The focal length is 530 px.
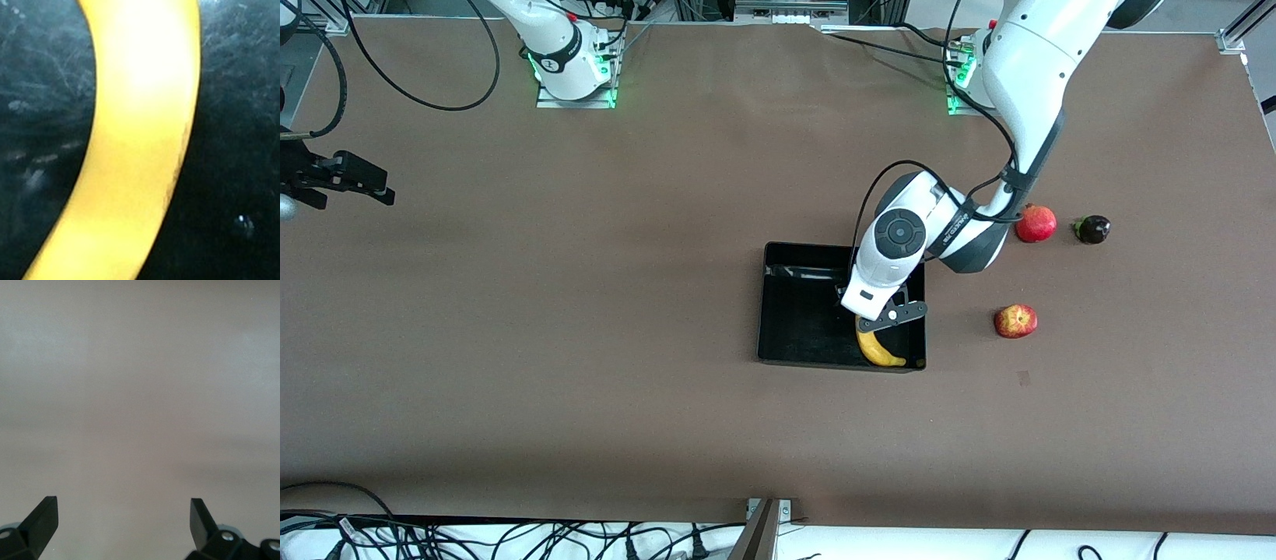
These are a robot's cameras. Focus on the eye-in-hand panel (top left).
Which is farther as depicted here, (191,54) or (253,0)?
(253,0)

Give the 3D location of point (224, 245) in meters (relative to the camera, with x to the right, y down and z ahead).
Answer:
(0.033, 0.041, 0.211)

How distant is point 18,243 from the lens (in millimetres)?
210

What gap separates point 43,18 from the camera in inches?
7.61

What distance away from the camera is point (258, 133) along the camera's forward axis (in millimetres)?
203

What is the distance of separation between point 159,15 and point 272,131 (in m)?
0.07

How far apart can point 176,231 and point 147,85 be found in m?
0.07

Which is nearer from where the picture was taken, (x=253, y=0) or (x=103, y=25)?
(x=103, y=25)

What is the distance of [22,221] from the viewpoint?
0.683 feet

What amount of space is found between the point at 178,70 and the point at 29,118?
0.223 ft

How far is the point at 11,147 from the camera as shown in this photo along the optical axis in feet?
0.66

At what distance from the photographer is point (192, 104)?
0.17 metres

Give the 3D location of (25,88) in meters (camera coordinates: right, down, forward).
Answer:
(-0.043, -0.019, 0.198)

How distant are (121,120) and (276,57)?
7.1 centimetres

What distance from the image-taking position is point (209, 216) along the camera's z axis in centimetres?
20.9

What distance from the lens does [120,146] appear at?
163mm

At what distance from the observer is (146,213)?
0.17 metres

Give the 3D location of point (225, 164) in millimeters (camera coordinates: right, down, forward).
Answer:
(33, 9, 205)

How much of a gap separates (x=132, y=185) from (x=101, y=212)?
0.01 m
